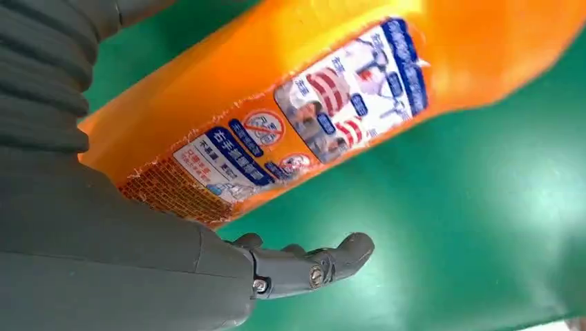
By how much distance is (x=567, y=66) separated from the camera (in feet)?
0.515
